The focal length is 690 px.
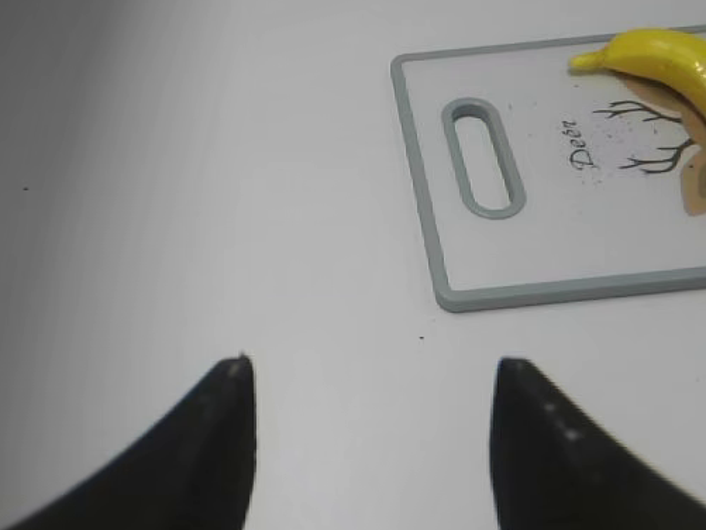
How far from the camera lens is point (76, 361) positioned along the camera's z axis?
38.0 cm

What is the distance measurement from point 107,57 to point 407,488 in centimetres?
40.5

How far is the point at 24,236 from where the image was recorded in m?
0.434

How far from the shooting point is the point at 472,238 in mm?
409

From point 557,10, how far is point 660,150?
0.171 metres

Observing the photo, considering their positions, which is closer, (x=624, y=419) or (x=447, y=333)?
(x=624, y=419)

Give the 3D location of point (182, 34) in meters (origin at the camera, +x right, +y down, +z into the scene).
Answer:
(-0.138, -0.187, 0.556)

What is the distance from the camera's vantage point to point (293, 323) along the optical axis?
38.8 centimetres

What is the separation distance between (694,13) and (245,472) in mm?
563

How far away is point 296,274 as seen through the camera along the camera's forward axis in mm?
408

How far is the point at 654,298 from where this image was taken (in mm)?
388

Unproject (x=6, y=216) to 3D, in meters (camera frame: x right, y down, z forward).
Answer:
(-0.220, -0.031, 0.445)

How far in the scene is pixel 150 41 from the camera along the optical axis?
0.551 m

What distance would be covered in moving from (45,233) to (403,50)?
0.289 meters

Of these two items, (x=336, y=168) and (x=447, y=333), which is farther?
(x=336, y=168)

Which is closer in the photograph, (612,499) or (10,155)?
(612,499)

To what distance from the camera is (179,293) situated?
0.403m

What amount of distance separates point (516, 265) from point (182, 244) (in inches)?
7.90

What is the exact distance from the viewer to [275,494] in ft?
1.093

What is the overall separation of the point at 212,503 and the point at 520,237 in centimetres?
33.9

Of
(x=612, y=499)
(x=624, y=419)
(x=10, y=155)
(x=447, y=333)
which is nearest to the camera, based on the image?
(x=612, y=499)

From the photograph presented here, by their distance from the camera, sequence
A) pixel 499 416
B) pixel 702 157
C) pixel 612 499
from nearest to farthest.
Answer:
1. pixel 612 499
2. pixel 499 416
3. pixel 702 157

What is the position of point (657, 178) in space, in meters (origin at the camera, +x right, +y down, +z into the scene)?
(0.191, -0.055, 0.432)
